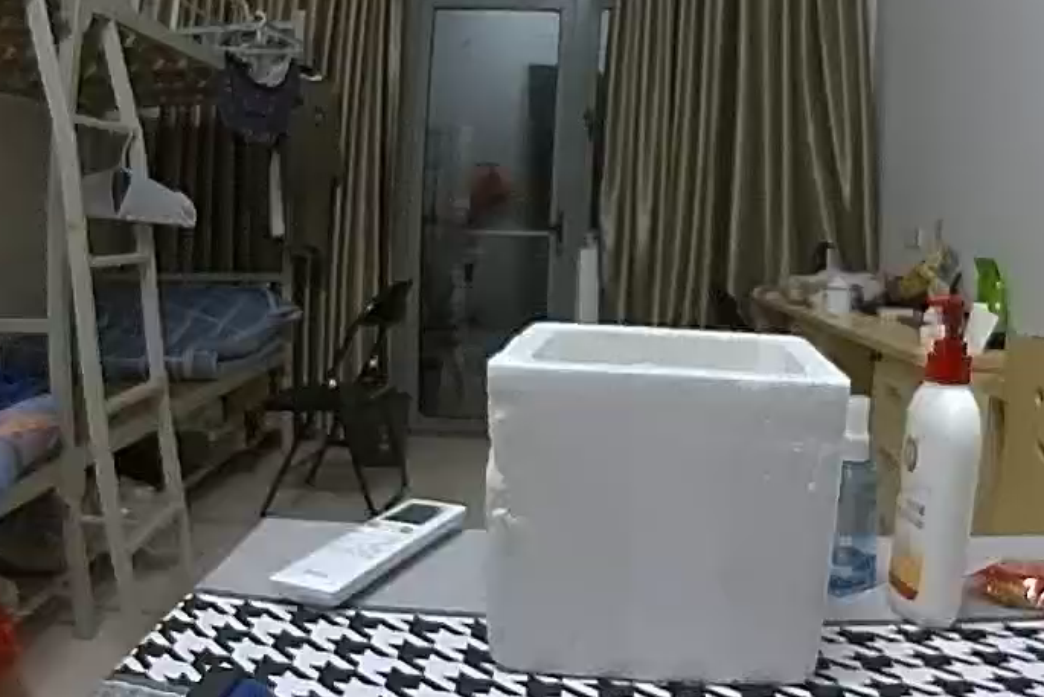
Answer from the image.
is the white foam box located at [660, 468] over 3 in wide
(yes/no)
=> yes
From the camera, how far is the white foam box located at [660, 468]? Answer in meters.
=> approximately 0.444 m
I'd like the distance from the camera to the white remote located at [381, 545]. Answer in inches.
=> approximately 22.9 in
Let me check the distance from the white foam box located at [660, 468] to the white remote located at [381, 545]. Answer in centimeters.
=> approximately 23.5 cm
